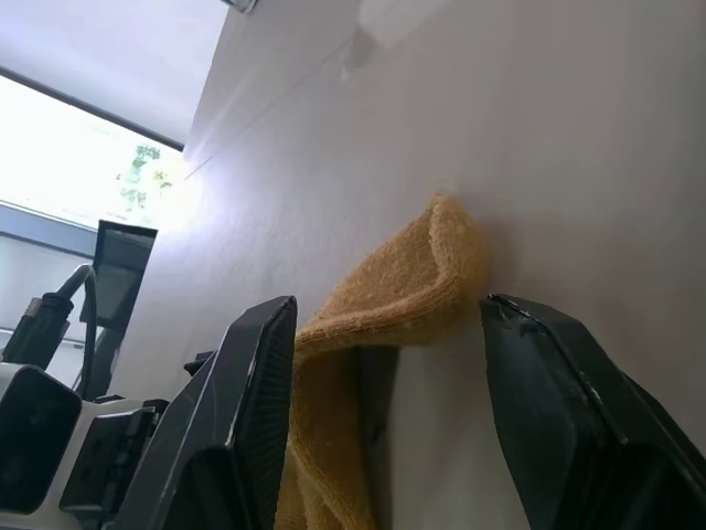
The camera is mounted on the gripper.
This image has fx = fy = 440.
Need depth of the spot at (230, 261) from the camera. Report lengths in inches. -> I'd estimate 13 in.
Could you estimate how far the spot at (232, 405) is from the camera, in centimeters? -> 6 cm from the camera.
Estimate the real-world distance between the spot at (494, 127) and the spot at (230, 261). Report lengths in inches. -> roughly 9 in
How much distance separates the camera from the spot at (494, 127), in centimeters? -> 14 cm from the camera.
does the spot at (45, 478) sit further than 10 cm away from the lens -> yes
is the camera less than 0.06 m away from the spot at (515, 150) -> no
